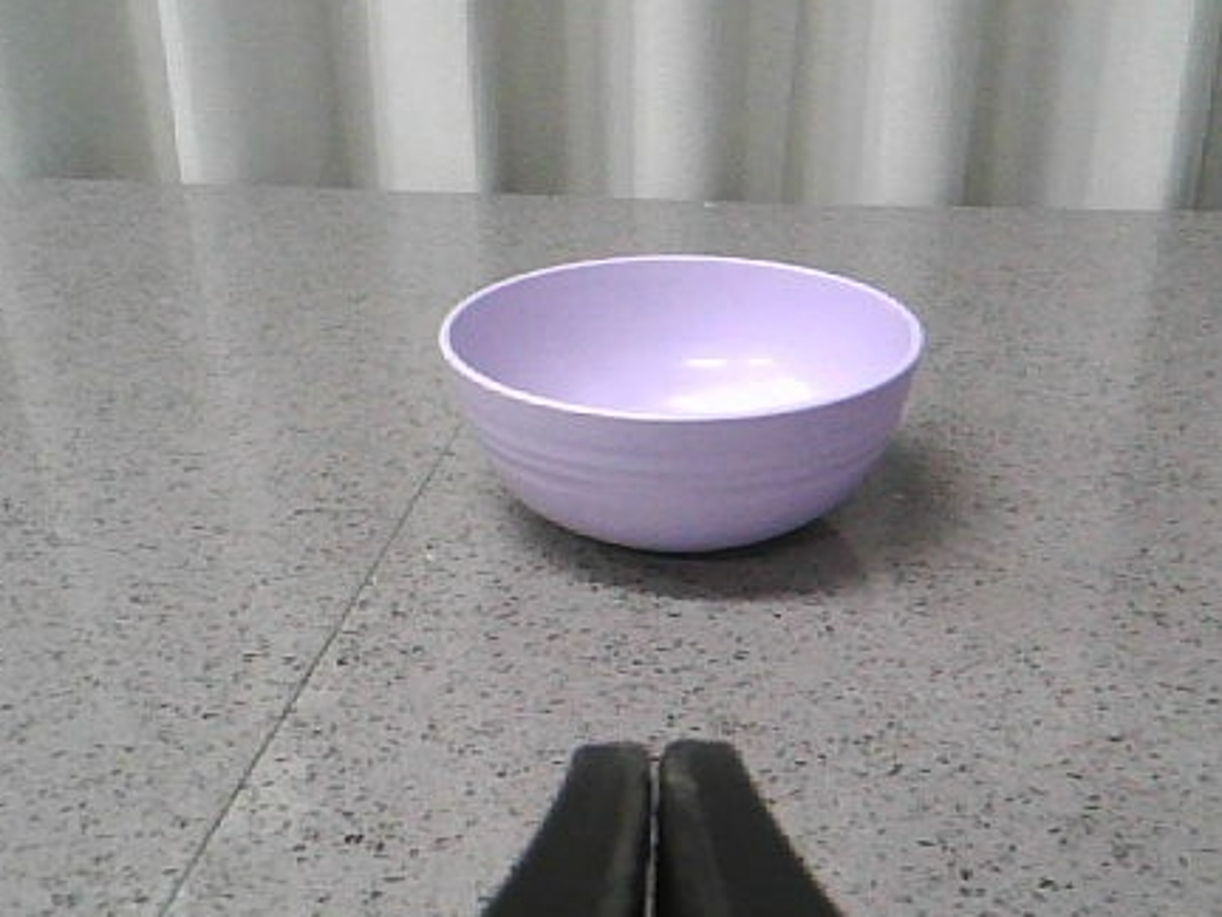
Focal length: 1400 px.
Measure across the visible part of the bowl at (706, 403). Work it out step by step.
True size ≈ 11.4 cm
Opposite edges: (459, 403), (903, 403)
Size in the image = 903 - 459 = 444 px
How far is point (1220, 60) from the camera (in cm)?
71.9
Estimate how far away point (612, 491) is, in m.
0.345
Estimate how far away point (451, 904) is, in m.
0.264
